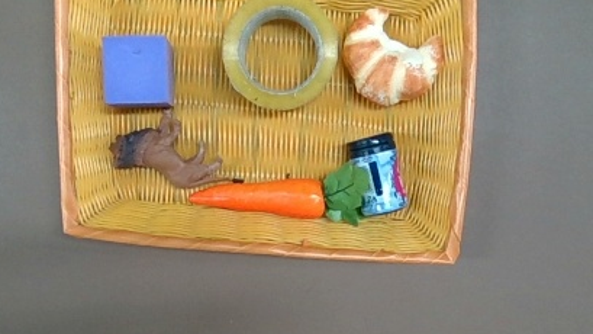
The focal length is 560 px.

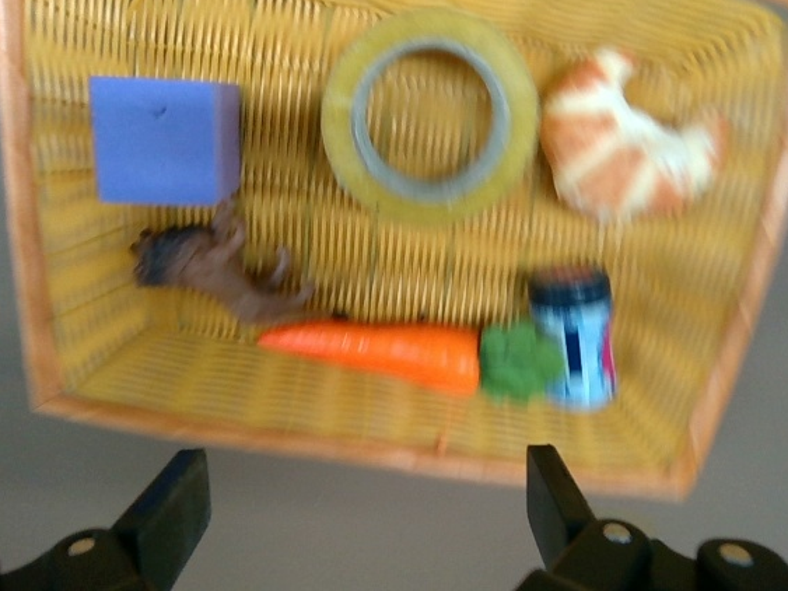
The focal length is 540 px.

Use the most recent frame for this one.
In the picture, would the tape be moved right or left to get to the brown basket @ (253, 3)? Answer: left
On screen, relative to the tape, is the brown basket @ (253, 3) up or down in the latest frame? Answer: up
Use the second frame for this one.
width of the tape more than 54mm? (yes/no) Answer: Yes
